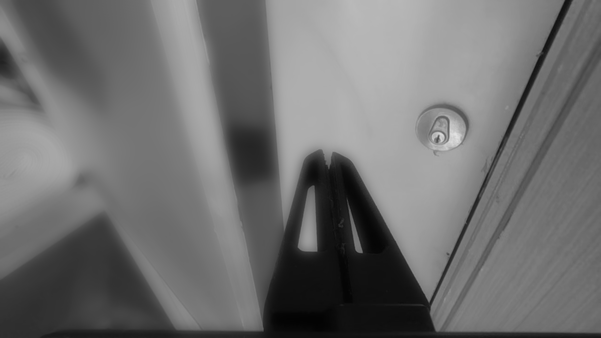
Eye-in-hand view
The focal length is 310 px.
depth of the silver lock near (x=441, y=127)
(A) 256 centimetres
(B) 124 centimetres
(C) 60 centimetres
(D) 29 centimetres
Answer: D
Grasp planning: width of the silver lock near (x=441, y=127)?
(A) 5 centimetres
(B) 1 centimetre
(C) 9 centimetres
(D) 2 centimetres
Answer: A
